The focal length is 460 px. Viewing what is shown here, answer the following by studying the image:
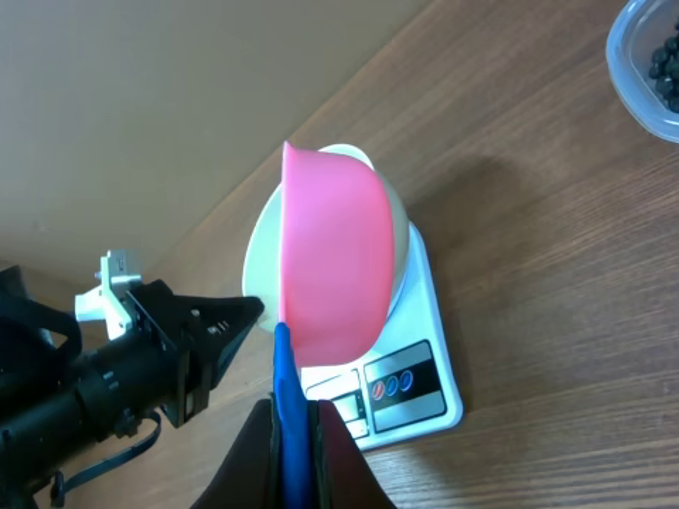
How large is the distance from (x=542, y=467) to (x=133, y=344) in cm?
26.5

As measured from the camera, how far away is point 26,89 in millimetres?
592

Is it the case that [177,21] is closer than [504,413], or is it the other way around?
[504,413]

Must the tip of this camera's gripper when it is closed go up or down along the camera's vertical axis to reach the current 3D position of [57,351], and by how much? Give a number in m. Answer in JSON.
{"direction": "down", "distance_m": 0.026}

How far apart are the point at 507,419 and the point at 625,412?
0.223 ft

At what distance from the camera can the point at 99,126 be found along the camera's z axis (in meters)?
0.654

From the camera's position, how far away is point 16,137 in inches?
25.70

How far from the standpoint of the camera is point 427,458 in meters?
0.339

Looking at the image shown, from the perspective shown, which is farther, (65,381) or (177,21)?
(177,21)

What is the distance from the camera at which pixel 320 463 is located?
0.067 metres

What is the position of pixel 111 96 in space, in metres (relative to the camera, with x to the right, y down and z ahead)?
(-0.321, -0.222, 0.614)

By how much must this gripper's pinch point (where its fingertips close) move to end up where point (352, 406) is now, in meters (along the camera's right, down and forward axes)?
(0.020, 0.091, 0.288)

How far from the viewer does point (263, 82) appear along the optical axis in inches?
24.51

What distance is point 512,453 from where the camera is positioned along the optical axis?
0.982 ft

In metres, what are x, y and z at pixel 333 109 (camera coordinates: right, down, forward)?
(-0.010, -0.199, 0.631)

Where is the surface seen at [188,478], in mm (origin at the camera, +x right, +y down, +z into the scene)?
(-189, 281, 558)

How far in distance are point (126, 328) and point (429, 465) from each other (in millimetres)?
236

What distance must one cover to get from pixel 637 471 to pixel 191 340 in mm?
266

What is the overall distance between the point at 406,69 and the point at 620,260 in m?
0.338

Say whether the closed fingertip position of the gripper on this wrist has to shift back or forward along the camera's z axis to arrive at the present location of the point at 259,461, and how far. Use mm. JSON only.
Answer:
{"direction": "back", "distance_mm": 29}

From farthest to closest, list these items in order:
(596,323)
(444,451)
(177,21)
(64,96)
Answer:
(64,96) > (177,21) > (444,451) > (596,323)

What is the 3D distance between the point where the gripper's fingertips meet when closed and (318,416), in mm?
15

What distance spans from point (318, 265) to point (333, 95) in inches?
22.52

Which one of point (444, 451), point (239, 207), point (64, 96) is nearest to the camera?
point (444, 451)

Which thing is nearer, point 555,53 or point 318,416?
point 318,416

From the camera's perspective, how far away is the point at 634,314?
281 millimetres

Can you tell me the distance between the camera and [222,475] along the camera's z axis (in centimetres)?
6.2
